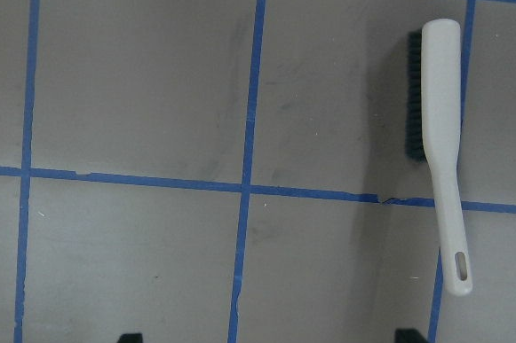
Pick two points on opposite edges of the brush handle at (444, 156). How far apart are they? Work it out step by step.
Physical span ≈ 27.1 cm
Edge pixels: (438, 20), (451, 292)
Apparent span = sqrt((451 - 438)^2 + (292 - 20)^2) = 272 px
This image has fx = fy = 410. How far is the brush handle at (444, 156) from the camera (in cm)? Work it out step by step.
Distance = focal length * physical span / apparent span = 410 * 27.1 / 272 = 40.8 cm
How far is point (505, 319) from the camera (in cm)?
49.3
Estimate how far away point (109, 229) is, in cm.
46.4
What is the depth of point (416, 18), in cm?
45.8
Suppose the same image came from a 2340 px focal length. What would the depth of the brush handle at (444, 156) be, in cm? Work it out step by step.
Distance = focal length * physical span / apparent span = 2340 * 27.1 / 272 = 233.1 cm
